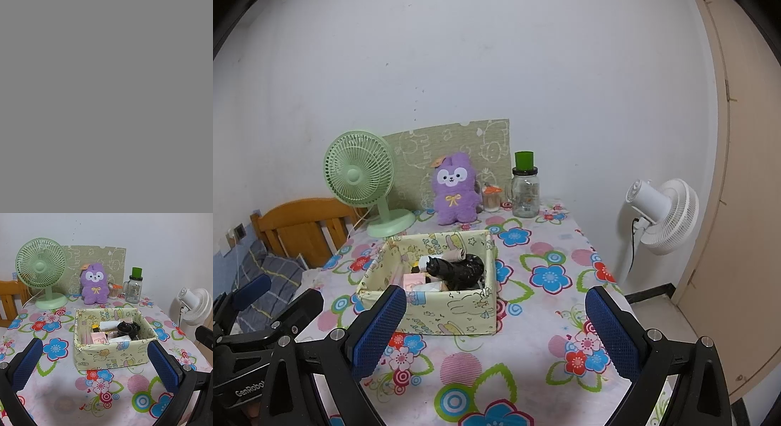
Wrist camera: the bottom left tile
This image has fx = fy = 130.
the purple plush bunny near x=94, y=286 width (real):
5.4 inches
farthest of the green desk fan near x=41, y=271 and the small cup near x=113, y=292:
The small cup
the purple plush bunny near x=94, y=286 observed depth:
24.1 inches
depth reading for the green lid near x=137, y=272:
23.4 inches
